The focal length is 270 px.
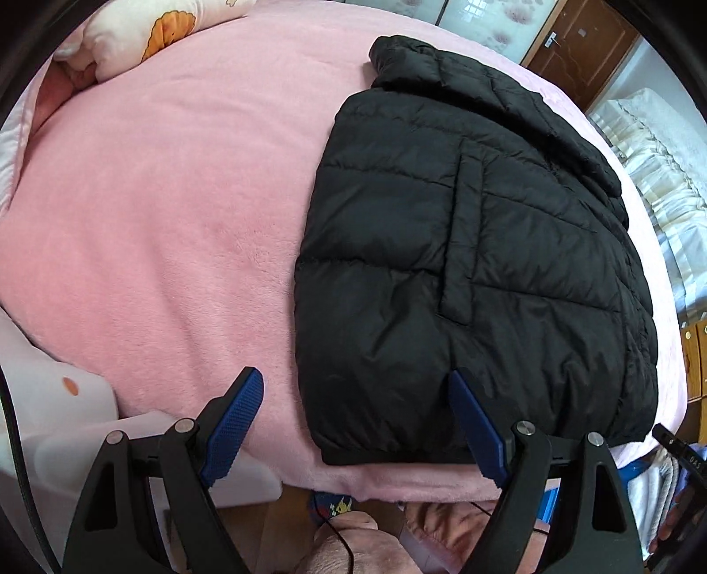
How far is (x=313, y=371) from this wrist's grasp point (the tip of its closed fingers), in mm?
23

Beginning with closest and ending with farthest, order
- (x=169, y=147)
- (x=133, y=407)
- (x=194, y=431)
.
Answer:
(x=194, y=431) → (x=133, y=407) → (x=169, y=147)

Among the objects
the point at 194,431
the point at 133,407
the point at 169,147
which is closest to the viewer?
the point at 194,431

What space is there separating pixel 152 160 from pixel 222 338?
17.5cm

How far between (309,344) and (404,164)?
5.81 inches

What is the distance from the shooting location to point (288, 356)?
6.20 inches

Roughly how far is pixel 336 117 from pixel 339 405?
23.9 centimetres

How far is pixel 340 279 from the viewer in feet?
0.519

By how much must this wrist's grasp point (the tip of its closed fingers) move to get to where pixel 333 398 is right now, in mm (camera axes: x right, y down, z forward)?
(-9, 17, 5)

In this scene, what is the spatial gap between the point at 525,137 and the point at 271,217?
311mm

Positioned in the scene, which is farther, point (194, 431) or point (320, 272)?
point (320, 272)

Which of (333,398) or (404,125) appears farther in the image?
(404,125)

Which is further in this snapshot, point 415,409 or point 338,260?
point 338,260

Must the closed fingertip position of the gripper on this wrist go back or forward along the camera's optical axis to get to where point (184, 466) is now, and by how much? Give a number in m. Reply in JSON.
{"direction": "back", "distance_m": 0.078}

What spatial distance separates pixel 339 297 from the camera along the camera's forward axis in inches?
6.04

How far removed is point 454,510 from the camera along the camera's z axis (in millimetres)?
353

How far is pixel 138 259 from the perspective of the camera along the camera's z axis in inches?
6.06

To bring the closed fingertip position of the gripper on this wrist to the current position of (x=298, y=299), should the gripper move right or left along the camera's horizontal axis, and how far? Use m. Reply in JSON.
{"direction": "left", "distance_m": 0.030}

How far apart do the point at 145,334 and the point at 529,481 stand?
208mm

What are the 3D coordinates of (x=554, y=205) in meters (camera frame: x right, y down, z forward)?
(0.185, -0.086, 0.187)

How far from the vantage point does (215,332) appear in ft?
0.502

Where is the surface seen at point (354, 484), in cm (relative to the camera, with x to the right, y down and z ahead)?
(0.2, 12.9, 15.9)

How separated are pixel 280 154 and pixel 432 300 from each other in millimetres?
165

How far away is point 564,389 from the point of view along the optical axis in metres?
0.127

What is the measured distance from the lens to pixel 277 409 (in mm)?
147

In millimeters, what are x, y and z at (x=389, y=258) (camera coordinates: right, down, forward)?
(23, -25, 164)

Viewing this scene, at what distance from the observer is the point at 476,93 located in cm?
22.3
